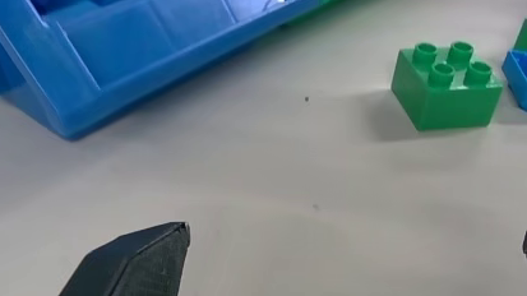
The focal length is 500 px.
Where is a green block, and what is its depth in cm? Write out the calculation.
Position in the image: (445, 88)
Edges: (392, 88), (501, 84)
Apparent size = sqrt((501 - 392)^2 + (88 - 84)^2) = 109 px
Actual size: about 4.4 cm
Depth = focal length * actual size / apparent size = 500 * 4.4 / 109 = 20.2 cm
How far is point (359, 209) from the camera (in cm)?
16.2
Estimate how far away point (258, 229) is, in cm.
15.2
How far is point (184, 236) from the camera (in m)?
0.099
